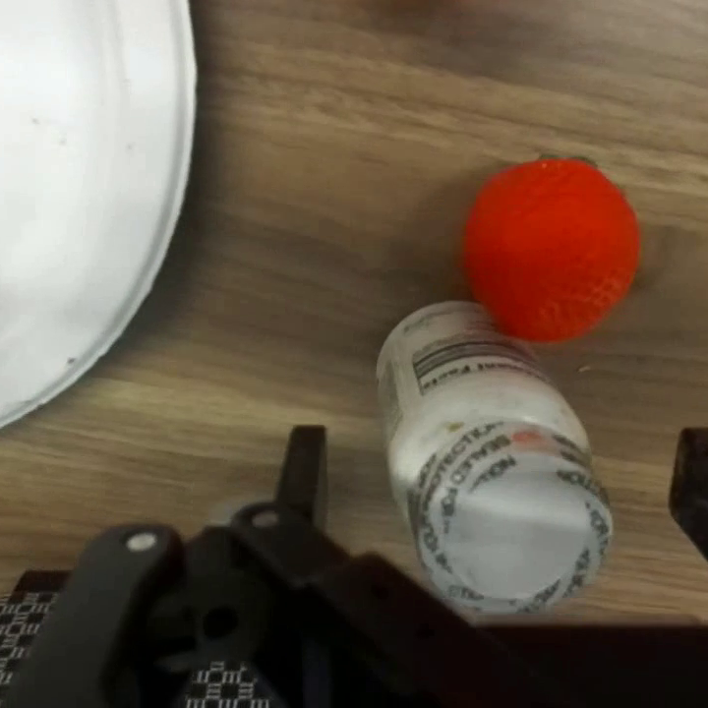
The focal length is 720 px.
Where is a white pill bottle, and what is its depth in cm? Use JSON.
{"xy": [499, 493], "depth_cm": 13.8}
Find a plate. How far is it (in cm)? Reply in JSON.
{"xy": [0, 111], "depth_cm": 18.2}
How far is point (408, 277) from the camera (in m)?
0.208
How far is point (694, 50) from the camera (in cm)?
18.8
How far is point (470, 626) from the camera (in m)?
0.088
